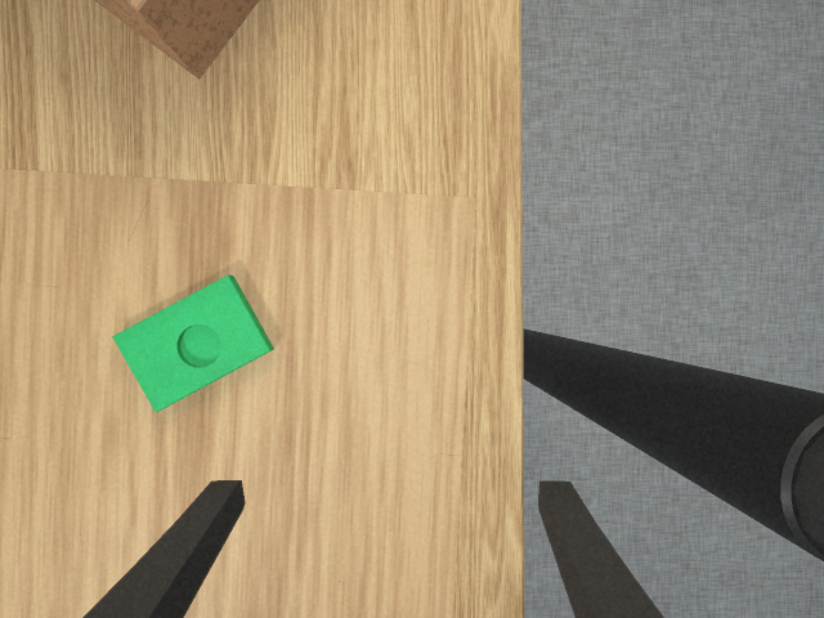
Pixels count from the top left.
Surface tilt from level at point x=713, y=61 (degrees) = 0
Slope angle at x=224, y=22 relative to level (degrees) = 90
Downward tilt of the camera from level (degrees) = 88
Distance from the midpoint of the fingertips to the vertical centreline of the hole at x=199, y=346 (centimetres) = 10
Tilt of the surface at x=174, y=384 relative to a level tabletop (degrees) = 0
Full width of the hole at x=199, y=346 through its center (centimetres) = 2
